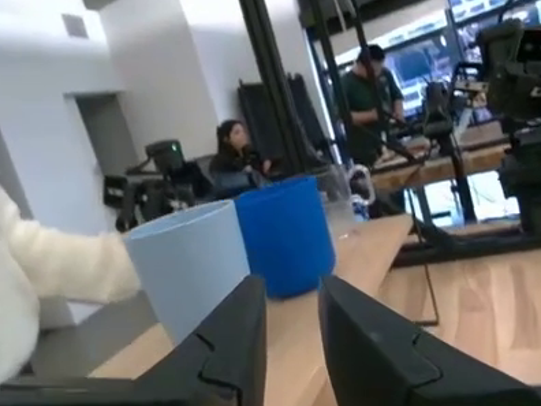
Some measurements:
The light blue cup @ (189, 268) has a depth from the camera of 0.262 m.
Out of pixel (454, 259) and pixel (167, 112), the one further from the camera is pixel (167, 112).
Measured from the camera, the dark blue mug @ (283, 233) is 0.360 m away.
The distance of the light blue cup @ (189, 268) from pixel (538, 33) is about 0.523 m.
